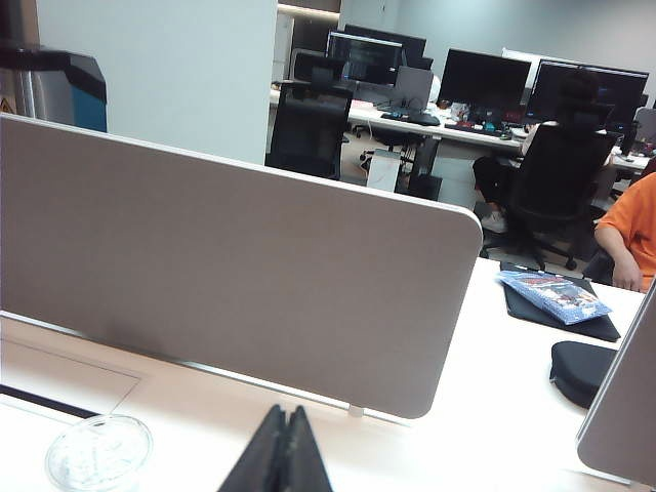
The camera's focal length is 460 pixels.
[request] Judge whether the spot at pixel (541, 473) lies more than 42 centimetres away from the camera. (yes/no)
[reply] Yes.
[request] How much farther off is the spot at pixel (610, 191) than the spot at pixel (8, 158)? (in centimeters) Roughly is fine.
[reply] 277 centimetres.
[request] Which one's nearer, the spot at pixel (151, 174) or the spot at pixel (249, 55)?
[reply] The spot at pixel (151, 174).
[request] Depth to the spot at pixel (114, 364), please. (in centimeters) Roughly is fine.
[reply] 72 centimetres.
